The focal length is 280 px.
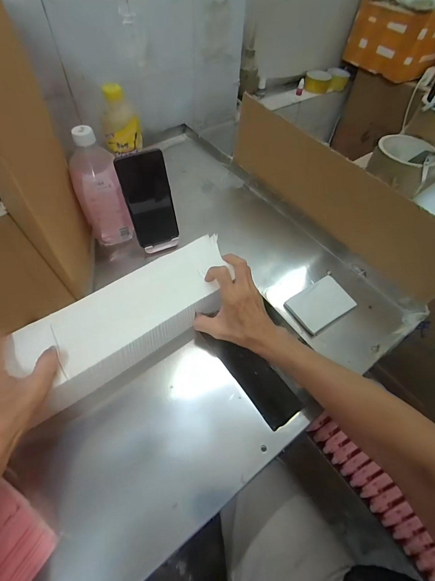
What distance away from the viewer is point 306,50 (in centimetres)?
95.0

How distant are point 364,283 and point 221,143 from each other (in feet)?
1.96

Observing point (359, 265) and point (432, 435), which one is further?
point (359, 265)

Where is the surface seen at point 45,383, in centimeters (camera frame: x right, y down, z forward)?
(-18.8, 9.8, 31.1)

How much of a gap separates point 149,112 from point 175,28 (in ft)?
0.58

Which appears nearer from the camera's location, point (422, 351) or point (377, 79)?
point (422, 351)

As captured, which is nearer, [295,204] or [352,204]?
[352,204]

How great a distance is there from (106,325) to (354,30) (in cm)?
120.9

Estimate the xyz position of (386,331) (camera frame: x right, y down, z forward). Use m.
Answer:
(0.269, 0.062, 0.471)

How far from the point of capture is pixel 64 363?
342 millimetres

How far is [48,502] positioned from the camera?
39.3 cm

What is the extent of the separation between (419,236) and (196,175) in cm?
45.4

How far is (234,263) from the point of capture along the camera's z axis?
1.381ft

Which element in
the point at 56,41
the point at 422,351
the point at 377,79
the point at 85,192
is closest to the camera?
the point at 85,192

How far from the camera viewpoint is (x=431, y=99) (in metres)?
0.48

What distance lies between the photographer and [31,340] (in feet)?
1.18

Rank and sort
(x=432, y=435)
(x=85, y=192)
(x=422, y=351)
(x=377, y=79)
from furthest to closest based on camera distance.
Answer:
(x=377, y=79), (x=422, y=351), (x=85, y=192), (x=432, y=435)

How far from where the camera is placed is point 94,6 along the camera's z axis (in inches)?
18.62

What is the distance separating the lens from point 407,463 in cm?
30.4

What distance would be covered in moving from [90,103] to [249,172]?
1.210 ft

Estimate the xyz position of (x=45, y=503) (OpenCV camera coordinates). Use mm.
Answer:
(-228, 278, 391)

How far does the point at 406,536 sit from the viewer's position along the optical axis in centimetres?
40.2

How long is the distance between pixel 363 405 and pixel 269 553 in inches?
11.37
